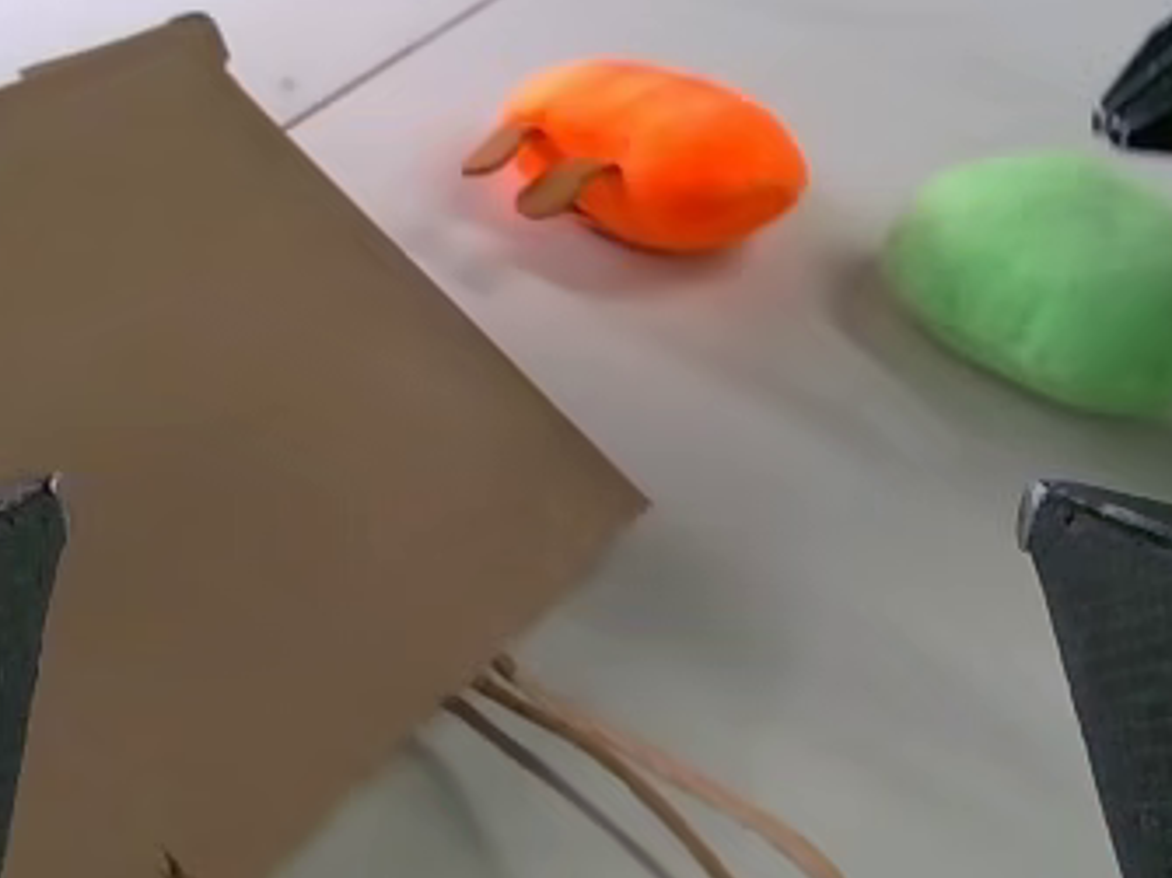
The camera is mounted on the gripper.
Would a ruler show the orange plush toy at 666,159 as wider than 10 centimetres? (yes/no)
No
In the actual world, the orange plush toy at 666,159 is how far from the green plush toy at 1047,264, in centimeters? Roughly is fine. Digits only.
10
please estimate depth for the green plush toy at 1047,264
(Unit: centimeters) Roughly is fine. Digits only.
35
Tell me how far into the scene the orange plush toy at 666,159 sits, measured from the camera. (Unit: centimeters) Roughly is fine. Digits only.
37
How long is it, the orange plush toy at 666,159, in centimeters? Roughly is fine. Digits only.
9
